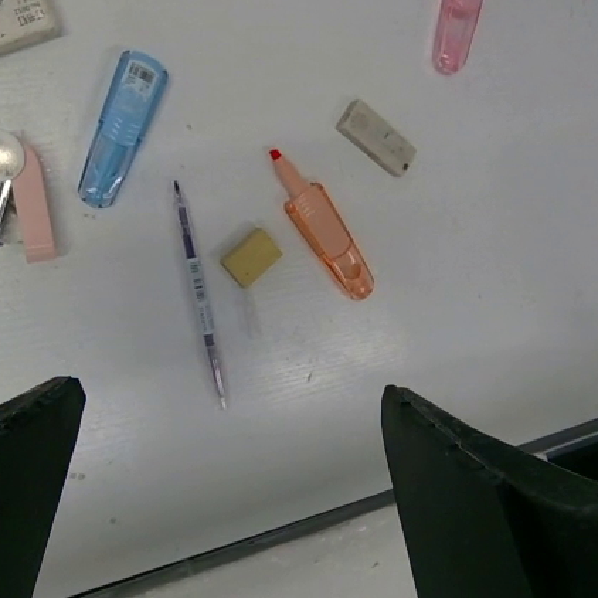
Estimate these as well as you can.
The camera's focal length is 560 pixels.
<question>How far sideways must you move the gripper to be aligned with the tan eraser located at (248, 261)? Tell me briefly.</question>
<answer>Just about 0.3 cm to the right.</answer>
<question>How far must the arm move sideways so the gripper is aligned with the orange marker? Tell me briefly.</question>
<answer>About 4.3 cm to the right.</answer>
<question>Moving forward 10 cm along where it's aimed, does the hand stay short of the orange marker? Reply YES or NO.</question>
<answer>YES</answer>
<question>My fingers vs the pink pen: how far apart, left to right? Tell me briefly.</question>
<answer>Best guess: 13.5 cm to the right.</answer>
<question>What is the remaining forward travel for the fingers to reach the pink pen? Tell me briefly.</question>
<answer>About 29.6 cm.</answer>
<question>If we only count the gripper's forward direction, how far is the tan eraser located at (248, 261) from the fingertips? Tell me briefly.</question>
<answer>Still 16.6 cm.</answer>
